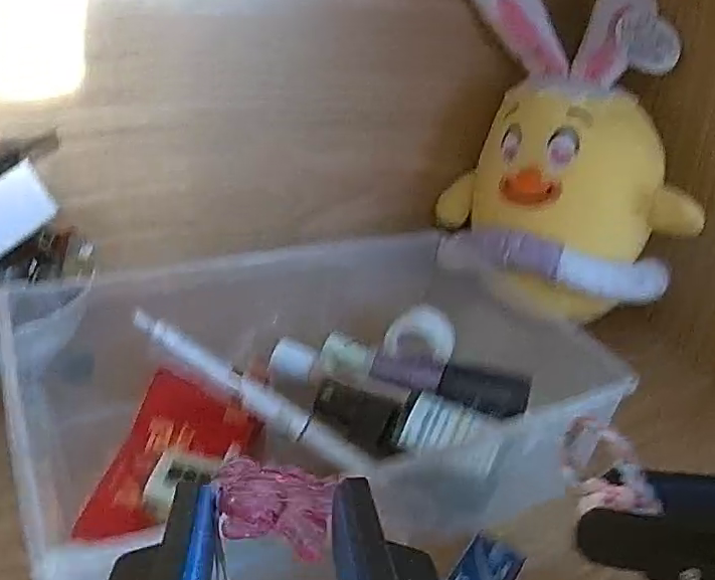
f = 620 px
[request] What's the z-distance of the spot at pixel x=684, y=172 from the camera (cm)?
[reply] 42.8
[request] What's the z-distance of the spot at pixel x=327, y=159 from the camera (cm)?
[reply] 44.1
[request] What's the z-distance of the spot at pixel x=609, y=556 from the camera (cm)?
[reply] 15.5
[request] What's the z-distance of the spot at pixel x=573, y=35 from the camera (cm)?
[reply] 49.0
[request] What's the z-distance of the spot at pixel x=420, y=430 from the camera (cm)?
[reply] 26.6
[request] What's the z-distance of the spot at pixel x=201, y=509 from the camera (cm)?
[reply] 10.4
